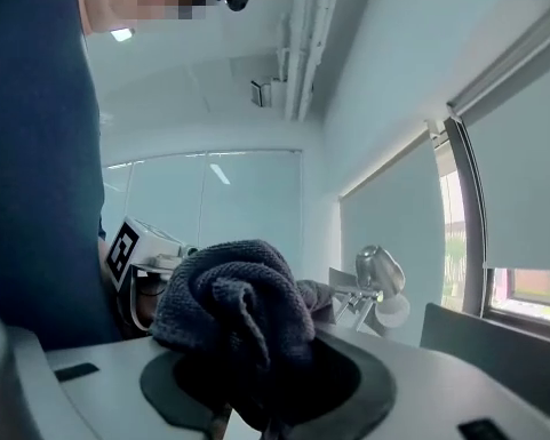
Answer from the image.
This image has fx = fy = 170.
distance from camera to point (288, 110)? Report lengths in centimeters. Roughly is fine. 188
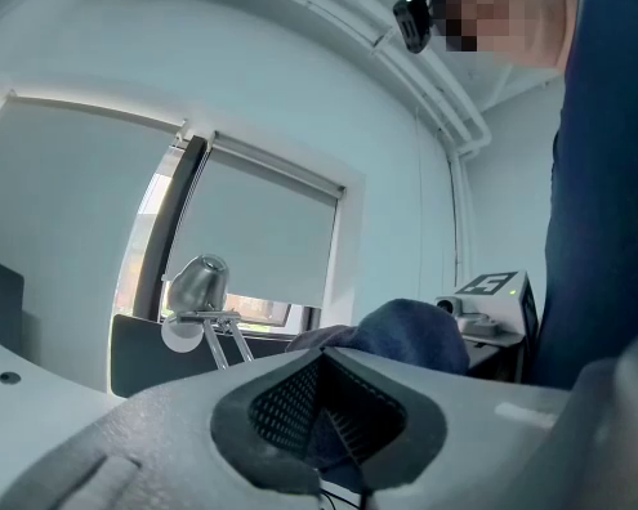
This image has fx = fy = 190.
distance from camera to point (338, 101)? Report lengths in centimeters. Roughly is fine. 90
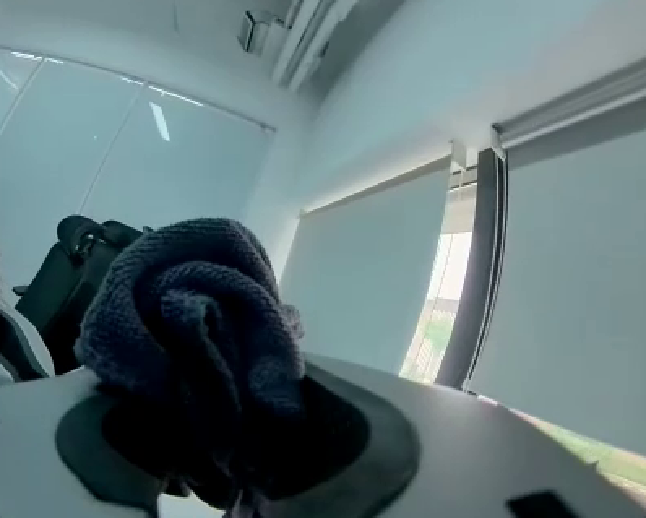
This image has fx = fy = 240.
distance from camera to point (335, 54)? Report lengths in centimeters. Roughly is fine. 173
